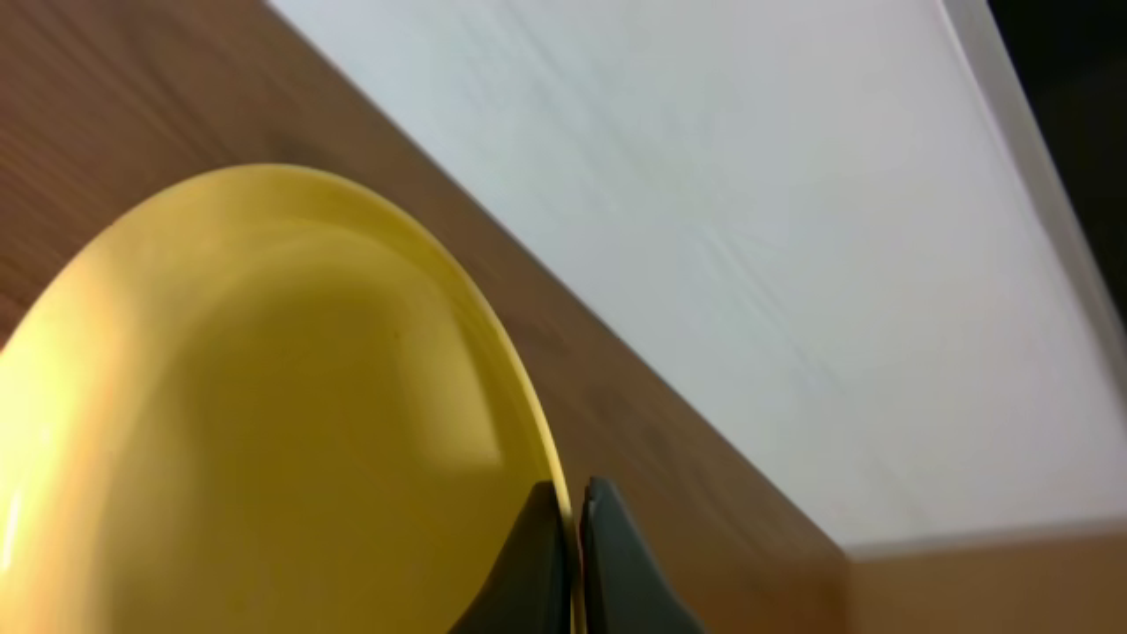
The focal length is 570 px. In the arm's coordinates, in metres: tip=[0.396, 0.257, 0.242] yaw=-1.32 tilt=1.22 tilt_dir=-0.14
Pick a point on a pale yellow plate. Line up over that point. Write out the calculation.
Pale yellow plate: at (265, 405)
Going straight down, the gripper lands at: (453, 552)
Offset right in the picture ≈ -0.031 m
Offset up in the picture ≈ 0.034 m
Picture right, in the arm's axes = (cos(yaw), sin(yaw)) = (cos(-1.32), sin(-1.32)) = (0.248, -0.969)
Picture up, in the arm's axes = (-sin(yaw), cos(yaw)) = (0.969, 0.248)
Move = offset right × picture right + offset up × picture up = -0.031 × (0.248, -0.969) + 0.034 × (0.969, 0.248) = (0.025, 0.038) m
Target = tip + move = (0.396, 0.257) + (0.025, 0.038) = (0.421, 0.295) m
Length of the move = √(0.025² + 0.038²) = 0.045 m
Lined up before the move (within 0.02 m)? 0.045 ≥ 0.02, so no
